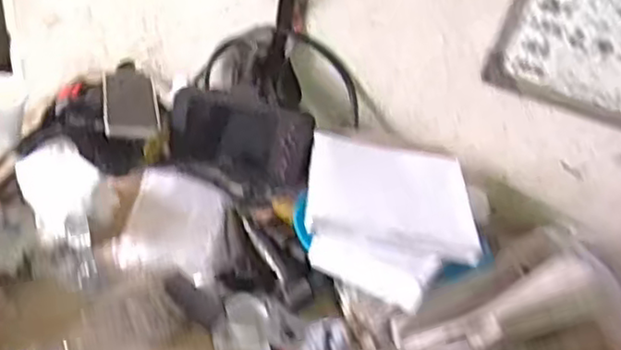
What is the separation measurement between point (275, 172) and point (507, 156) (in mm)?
318

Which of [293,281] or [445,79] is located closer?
[293,281]

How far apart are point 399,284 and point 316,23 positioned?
416mm

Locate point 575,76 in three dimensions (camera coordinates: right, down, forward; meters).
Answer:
(0.307, -0.112, 0.905)

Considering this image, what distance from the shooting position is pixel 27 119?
1.09 meters

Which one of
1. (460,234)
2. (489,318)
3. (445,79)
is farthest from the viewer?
(445,79)

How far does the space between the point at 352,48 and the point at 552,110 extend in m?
0.27

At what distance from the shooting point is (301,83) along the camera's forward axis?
1.07 metres

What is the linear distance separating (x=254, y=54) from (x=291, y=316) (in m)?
0.38

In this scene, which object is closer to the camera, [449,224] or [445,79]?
[449,224]

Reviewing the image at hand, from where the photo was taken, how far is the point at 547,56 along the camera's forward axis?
90.5 centimetres

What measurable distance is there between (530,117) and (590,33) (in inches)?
5.03

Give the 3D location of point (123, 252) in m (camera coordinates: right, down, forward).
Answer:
(-0.245, 0.100, 0.868)

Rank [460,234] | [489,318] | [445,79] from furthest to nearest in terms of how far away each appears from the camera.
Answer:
[445,79], [460,234], [489,318]

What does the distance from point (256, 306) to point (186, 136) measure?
1.023 ft

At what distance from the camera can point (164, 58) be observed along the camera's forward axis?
1172 millimetres

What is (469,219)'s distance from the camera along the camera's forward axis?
858 mm

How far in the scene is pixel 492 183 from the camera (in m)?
1.04

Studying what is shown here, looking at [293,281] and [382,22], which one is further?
[382,22]

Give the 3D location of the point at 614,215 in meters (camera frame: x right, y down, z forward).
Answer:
(0.396, 0.059, 0.999)

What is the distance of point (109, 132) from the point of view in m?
0.99

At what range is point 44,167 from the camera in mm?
901

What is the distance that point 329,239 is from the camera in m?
0.80
